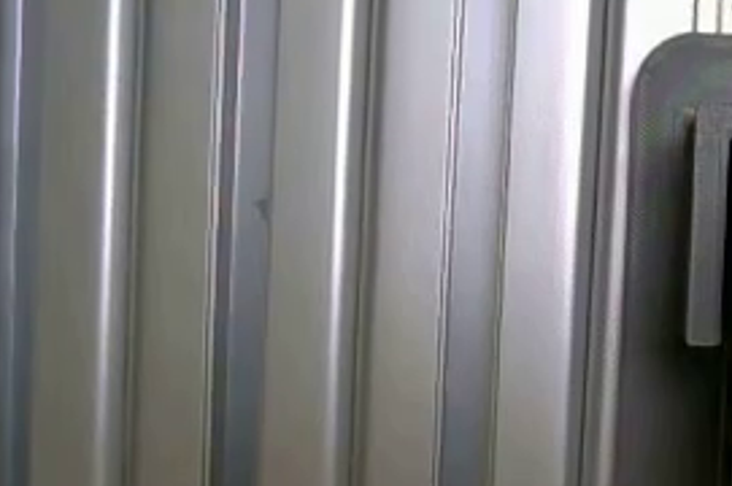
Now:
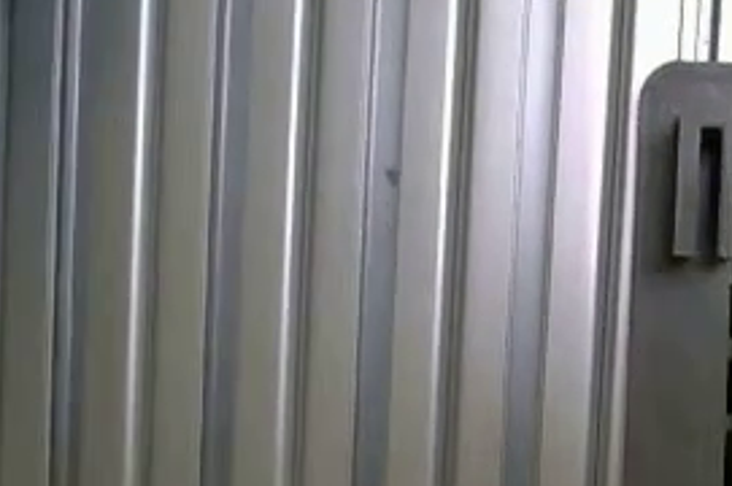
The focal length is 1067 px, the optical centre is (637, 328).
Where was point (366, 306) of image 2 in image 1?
[223, 403]
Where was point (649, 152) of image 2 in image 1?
[649, 172]
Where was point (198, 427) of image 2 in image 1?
out of view
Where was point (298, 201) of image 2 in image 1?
[120, 245]
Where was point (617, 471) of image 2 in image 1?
out of view
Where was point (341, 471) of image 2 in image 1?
out of view
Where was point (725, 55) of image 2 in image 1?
out of view
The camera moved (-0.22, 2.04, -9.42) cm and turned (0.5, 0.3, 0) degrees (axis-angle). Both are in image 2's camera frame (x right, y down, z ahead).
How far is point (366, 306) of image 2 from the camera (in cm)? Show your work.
In image 1: (223, 403)
Lens distortion: small
With the camera's turn undone = (223, 403) rotated by (-0.5, -0.3, 0) degrees = (216, 413)
Shift in x = 216 - 366 = -150 px
Pixels from centre = 216 - 637 = -421 px
Depth = (focal length × move right - pixels from centre × move ahead) / shift = (1067 × (-0.22) - (-421) × (-9.42)) / (-150) = (-234.74 - 3965.82) / (-150) = -4200.56 / (-150) = 28.0 cm
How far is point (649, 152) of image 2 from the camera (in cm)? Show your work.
In image 1: (649, 172)
Lens distortion: small
With the camera's turn undone = (649, 172) rotated by (-0.5, -0.3, 0) degrees = (643, 182)
Shift in y = 182 - 152 = 30 px
Pixels from centre = 182 - 328 = -146 px
Depth = (focal length × move down - pixels from centre × move ahead) / shift = (1067 × 2.04 - (-146) × (-9.42)) / 30 = (2176.68 - 1375.32) / 30 = 801.36 / 30 = 26.7 cm
